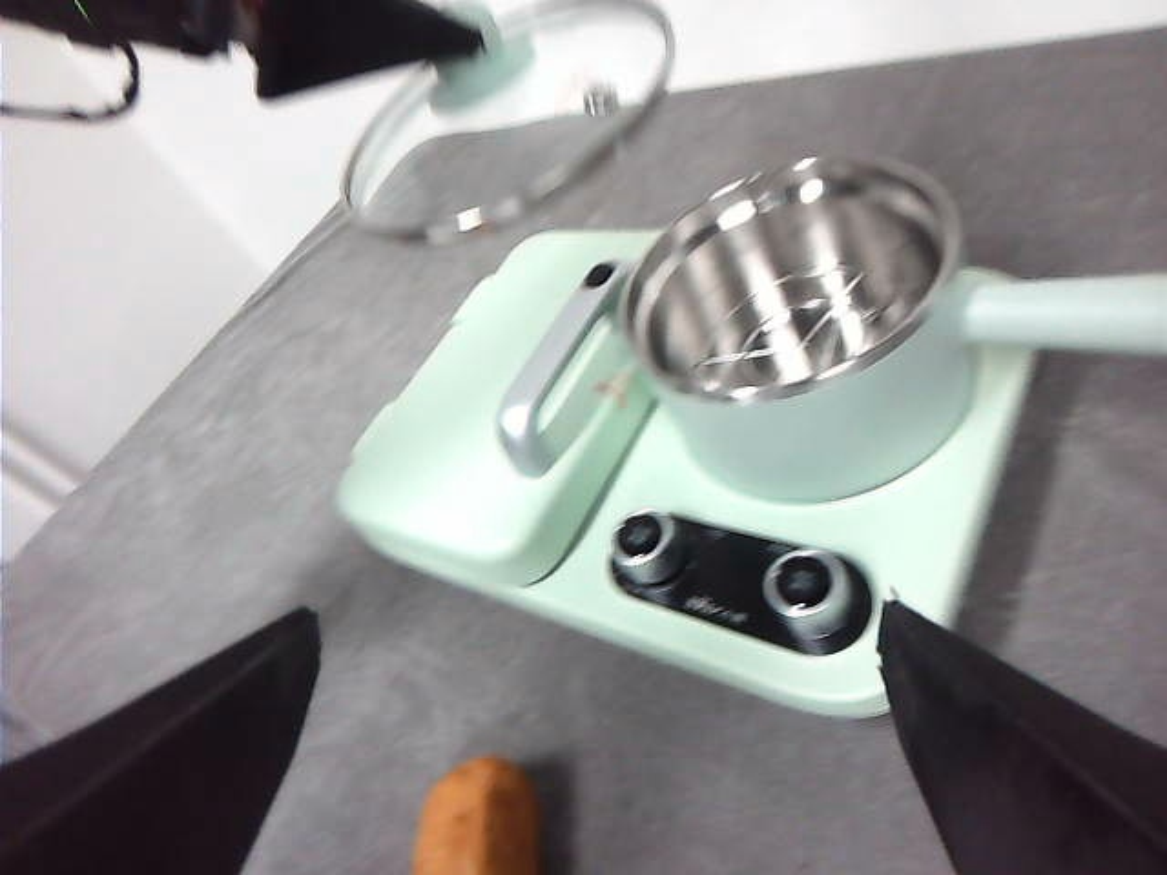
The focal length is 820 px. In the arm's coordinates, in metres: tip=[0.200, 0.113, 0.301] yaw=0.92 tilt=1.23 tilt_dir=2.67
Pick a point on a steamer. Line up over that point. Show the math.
Steamer: at (803, 329)
Spot straight below the gripper: below the picture
Offset right in the picture: about 0.031 m
Offset up in the picture: about 0.266 m
Picture right, in the arm's axes = (cos(yaw), sin(yaw)) = (cos(0.92), sin(0.92)) = (0.606, 0.796)
Picture up, in the arm's axes = (-sin(yaw), cos(yaw)) = (-0.796, 0.606)
Move = offset right * picture right + offset up * picture up = 0.031 * (0.606, 0.796) + 0.266 * (-0.796, 0.606) = (-0.193, 0.186) m
Goal = tip + move = (0.200, 0.113) + (-0.193, 0.186) = (0.007, 0.299) m
Distance to move = sqrt((-0.193)^2 + 0.186^2) = 0.268 m
Already lined up (within 0.02 m)? 0.268 >= 0.02, so no
